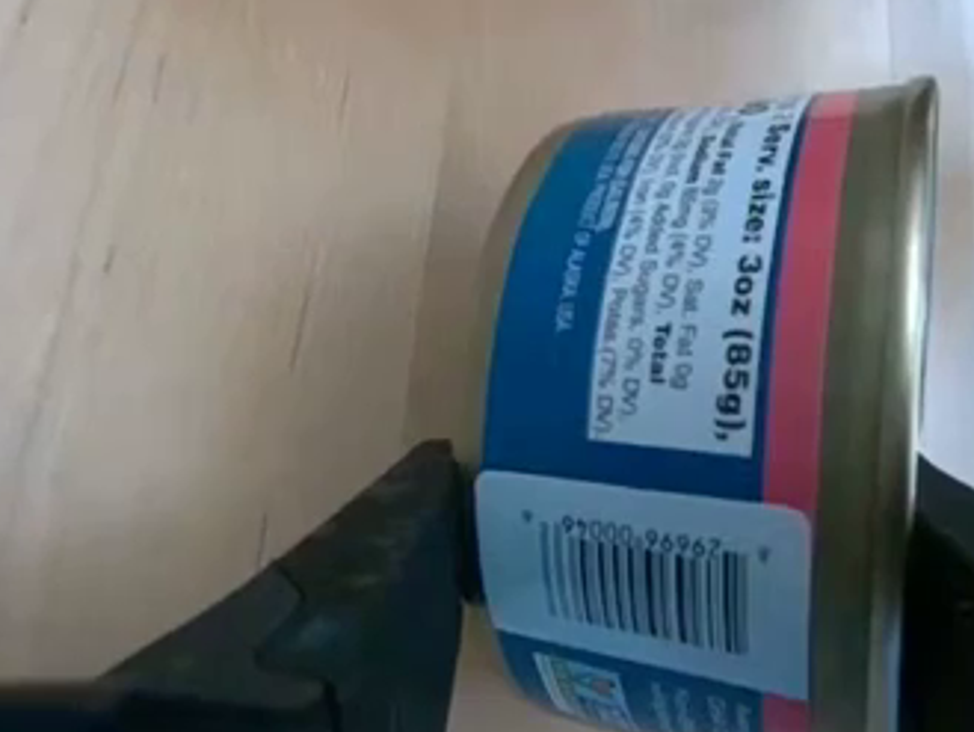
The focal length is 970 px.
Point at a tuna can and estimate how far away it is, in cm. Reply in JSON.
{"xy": [691, 425], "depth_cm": 8.5}
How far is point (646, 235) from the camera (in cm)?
9.1
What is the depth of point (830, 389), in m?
0.080
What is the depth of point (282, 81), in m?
0.132
